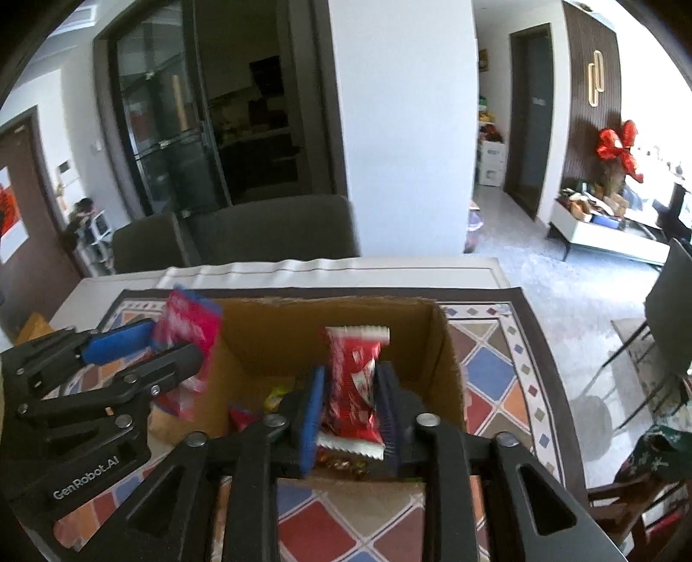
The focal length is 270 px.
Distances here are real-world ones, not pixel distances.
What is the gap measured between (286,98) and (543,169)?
2.414m

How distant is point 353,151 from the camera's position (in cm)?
105.3

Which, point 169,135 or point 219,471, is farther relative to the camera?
point 169,135

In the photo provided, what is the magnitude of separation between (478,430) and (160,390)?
0.314 metres

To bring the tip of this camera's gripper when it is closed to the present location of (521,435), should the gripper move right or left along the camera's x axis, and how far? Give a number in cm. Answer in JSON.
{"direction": "right", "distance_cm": 20.8}

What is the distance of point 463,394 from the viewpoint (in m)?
0.153

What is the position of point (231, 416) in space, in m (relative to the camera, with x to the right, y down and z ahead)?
(-0.141, 0.140, 0.271)

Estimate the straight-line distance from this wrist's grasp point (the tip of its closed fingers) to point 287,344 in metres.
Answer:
0.160

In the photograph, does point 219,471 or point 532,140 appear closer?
point 219,471

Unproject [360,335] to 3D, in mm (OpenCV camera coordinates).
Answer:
(5, 17, 117)

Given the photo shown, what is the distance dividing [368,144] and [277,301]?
1045 millimetres

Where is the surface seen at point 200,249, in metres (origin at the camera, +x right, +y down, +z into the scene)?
(-1.067, -0.344, 1.669)

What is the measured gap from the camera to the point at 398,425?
75 mm

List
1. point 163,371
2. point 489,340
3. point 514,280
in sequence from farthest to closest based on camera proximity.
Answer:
point 514,280
point 489,340
point 163,371

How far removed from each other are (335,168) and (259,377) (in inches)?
41.21

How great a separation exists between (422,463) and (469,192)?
4.332 feet

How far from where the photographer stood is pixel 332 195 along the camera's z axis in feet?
1.786

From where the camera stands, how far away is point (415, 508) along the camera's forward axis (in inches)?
8.17

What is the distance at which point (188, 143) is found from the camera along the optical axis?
1134mm

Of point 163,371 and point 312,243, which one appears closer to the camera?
point 163,371

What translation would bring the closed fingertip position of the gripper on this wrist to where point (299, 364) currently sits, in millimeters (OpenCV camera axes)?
(-60, 41, 172)

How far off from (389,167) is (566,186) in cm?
175.5

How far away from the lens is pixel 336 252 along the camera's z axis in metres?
0.566

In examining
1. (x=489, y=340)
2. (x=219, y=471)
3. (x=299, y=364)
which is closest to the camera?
(x=219, y=471)

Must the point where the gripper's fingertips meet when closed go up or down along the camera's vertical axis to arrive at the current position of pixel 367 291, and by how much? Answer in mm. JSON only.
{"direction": "up", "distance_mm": 48}

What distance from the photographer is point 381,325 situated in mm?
238

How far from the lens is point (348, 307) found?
0.747 ft
